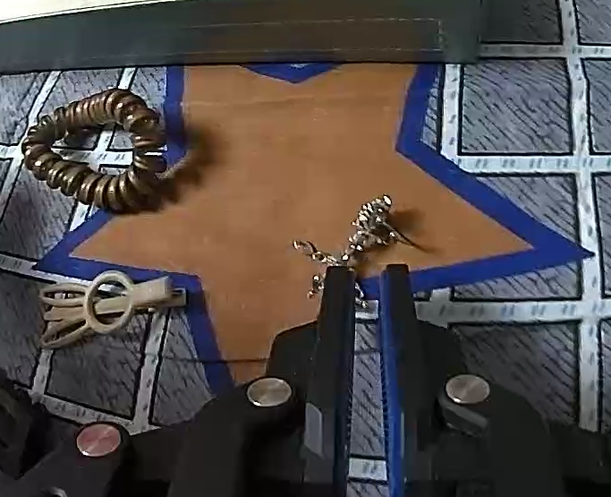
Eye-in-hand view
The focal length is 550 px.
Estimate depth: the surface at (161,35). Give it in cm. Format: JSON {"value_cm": 16.8}
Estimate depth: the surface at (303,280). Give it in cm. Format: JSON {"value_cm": 15.1}
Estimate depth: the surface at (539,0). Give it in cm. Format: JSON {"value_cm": 16.0}
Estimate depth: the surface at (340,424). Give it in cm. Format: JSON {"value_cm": 7.5}
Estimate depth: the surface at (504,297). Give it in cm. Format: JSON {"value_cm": 13.5}
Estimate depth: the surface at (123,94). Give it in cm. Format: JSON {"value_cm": 16.1}
